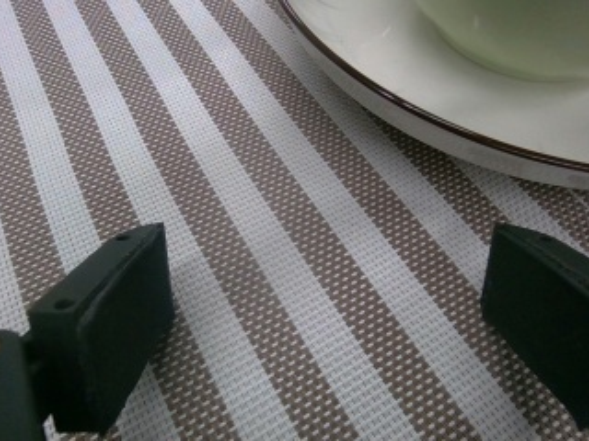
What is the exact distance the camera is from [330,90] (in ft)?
0.456

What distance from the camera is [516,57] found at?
0.378 feet

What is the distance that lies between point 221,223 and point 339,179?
3.8 cm

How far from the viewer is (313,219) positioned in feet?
0.373

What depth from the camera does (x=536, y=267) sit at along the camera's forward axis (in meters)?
0.074

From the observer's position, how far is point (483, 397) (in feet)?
0.301

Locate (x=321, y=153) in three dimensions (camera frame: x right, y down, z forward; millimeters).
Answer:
(8, -21, 125)

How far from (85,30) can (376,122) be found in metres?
0.118

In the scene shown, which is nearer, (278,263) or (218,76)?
(278,263)

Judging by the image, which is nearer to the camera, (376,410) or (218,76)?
(376,410)

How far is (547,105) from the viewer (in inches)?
5.41

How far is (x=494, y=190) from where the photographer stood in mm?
120

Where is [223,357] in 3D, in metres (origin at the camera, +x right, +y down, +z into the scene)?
(-0.017, 0.033, 0.095)

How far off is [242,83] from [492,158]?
87 mm

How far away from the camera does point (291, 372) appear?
0.306 ft

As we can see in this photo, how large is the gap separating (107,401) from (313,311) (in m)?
0.052

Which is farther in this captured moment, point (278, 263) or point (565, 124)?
point (565, 124)
